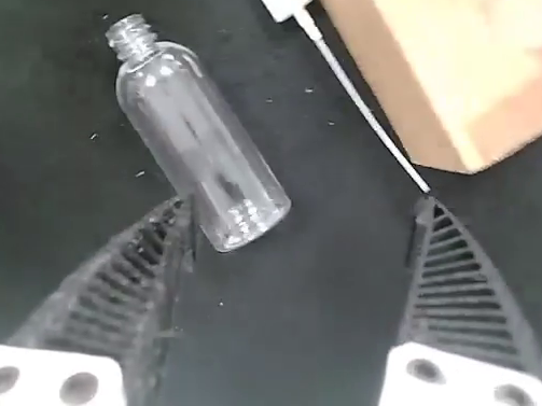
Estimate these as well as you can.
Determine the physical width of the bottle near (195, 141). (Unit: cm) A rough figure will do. 4
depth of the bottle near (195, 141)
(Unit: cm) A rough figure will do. 21
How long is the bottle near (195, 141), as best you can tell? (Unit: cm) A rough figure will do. 11
